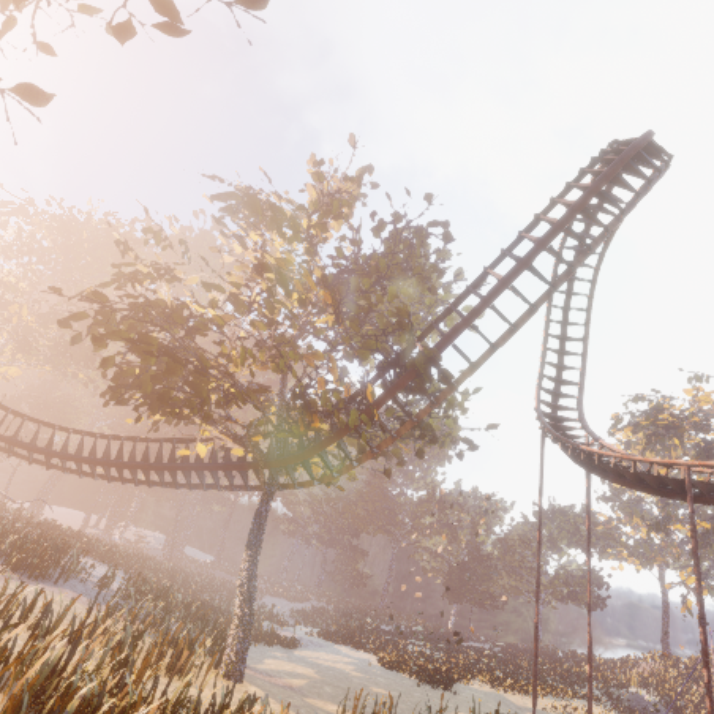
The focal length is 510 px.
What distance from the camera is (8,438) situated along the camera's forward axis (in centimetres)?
2703

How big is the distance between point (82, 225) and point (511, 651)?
55880 millimetres

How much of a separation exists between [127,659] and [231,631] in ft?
25.5

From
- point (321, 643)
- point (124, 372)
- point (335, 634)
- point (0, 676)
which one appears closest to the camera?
point (0, 676)

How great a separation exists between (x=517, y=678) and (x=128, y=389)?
97.4 feet

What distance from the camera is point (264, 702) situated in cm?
1235

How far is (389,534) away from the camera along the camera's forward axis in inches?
2802

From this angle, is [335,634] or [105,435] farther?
[335,634]

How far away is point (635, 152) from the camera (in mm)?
16527

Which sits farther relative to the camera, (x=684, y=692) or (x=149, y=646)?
(x=684, y=692)

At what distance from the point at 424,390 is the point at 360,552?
6473cm

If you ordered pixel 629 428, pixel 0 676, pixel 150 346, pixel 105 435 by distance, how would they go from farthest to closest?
pixel 629 428, pixel 105 435, pixel 150 346, pixel 0 676

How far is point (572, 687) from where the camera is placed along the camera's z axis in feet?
108

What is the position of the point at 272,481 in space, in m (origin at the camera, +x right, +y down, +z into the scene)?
(-3.24, 4.77, 20.37)

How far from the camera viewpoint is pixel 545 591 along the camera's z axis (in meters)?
71.9

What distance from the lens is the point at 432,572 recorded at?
79468 millimetres

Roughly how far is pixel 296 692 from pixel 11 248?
41373 mm

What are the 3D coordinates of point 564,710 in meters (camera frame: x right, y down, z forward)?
(11.02, 18.48, 27.37)

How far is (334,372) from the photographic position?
16.4 metres

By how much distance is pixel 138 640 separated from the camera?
47.5 ft

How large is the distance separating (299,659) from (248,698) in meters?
17.1

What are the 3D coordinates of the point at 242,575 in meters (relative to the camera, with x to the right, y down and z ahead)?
(-4.07, 7.82, 19.10)

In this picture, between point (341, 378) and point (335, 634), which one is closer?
point (341, 378)
